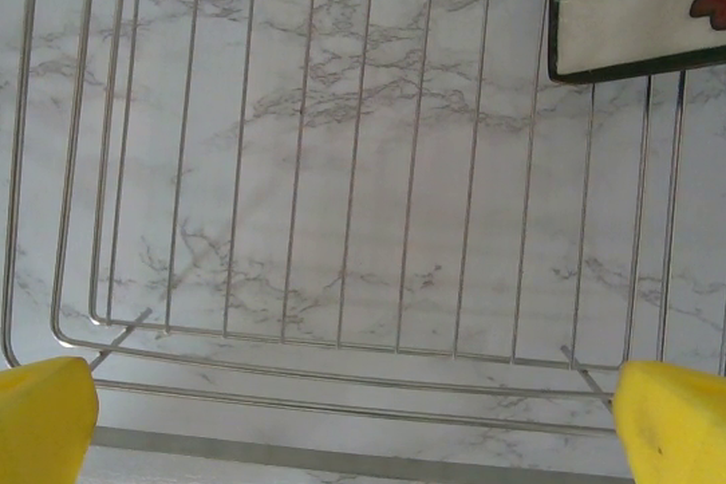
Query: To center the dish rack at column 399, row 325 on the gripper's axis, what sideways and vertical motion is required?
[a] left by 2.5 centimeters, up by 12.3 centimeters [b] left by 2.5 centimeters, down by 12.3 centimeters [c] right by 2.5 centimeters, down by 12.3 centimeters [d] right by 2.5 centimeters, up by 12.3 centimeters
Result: c
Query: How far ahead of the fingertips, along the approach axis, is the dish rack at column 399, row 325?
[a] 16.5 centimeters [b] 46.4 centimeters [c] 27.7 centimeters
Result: a
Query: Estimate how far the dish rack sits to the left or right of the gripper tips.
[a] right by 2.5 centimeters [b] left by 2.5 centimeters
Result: a
